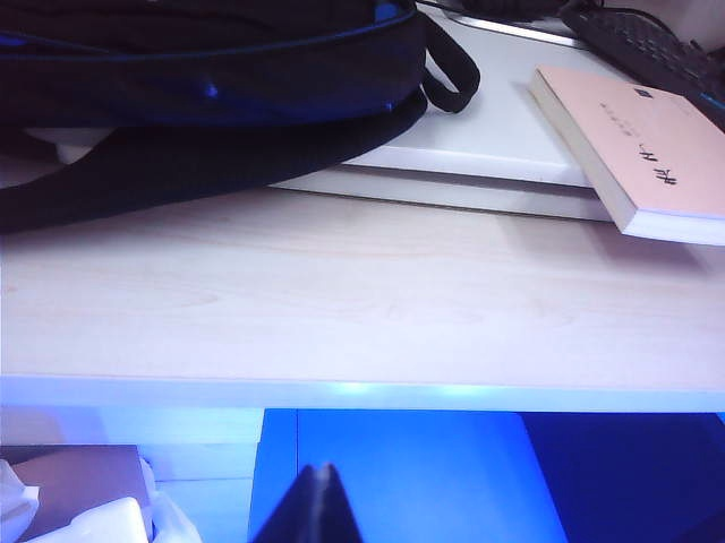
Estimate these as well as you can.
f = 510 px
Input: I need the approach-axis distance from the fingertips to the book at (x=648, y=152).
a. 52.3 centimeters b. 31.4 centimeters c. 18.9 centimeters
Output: b. 31.4 centimeters
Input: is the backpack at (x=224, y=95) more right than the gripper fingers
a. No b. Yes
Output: a. No
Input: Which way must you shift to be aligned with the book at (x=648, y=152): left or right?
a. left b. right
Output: b. right
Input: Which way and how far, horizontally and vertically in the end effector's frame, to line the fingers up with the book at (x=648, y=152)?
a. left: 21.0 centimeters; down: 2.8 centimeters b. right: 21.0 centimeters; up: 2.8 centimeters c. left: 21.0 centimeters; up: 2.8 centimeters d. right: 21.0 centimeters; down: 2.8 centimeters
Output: d. right: 21.0 centimeters; down: 2.8 centimeters
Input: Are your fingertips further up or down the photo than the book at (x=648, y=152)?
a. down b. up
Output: a. down
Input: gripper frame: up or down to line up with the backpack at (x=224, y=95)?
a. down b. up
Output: b. up
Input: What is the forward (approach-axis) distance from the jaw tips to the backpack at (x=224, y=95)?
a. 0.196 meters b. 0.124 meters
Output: a. 0.196 meters
